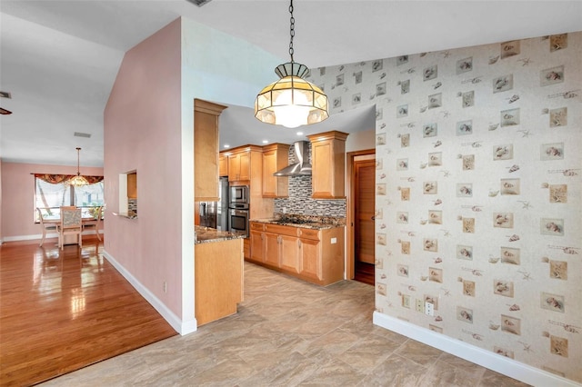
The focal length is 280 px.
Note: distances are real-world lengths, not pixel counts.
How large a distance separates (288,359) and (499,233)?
192cm

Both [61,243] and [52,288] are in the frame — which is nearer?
[52,288]

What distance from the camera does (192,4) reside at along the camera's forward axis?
7.59ft

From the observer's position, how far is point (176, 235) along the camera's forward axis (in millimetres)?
2715

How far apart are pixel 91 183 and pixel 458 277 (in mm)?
10483

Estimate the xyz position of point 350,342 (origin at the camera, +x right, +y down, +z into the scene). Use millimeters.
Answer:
(541, 1350, 2545)

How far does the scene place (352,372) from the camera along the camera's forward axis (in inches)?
83.1

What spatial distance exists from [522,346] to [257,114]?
98.7 inches

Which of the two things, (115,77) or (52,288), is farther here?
(115,77)

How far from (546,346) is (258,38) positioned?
332cm

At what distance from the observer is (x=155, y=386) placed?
1.94m

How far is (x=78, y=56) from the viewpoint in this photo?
3.80 meters

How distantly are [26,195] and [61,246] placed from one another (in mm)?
2875

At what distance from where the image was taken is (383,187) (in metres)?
2.81

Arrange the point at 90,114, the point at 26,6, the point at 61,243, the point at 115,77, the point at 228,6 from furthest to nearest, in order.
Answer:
the point at 61,243, the point at 90,114, the point at 115,77, the point at 26,6, the point at 228,6

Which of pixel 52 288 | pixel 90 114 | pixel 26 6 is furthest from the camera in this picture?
pixel 90 114

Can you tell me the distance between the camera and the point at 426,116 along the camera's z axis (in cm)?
251

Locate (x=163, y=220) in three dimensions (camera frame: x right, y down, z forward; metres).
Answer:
(-1.36, 0.29, 2.98)

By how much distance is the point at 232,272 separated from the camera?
309 cm

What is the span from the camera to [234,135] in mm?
4629

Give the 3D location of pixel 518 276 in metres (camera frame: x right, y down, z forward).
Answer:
(1.67, 0.61, 2.05)

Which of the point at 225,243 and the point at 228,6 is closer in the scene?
the point at 228,6

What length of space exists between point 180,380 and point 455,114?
296 cm
